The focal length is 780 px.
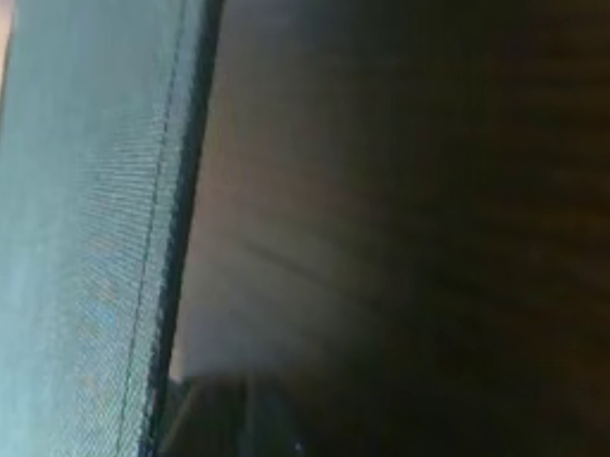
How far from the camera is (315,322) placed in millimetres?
202

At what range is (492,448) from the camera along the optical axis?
149 millimetres

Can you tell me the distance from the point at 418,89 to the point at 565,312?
2.24 inches

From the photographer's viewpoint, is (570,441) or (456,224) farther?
(456,224)

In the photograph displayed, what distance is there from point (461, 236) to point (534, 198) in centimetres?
2.0

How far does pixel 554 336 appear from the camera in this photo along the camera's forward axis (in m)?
0.137

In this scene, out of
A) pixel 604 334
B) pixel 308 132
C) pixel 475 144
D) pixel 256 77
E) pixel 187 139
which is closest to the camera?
pixel 187 139

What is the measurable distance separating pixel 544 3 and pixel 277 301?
0.370ft

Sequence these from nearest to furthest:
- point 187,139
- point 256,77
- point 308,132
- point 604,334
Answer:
point 187,139
point 604,334
point 308,132
point 256,77

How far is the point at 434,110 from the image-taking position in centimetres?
16.2

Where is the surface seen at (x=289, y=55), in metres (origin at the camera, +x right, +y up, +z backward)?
(-0.005, 0.048, -0.213)

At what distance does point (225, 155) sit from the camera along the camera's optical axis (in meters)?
0.248

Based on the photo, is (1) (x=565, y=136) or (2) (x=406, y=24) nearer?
(1) (x=565, y=136)

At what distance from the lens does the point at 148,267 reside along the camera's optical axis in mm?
100

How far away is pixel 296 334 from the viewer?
209 mm

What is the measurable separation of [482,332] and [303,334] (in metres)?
0.066

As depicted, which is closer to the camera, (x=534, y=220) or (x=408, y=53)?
(x=534, y=220)

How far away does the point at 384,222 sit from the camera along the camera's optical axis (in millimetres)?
177

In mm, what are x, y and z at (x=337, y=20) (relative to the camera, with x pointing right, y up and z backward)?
(8, 52, -192)

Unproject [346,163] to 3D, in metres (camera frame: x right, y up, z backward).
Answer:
(0.010, 0.016, -0.189)

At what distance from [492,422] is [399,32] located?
0.270 feet

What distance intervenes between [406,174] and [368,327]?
0.037m

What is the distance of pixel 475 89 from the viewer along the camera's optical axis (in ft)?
0.496
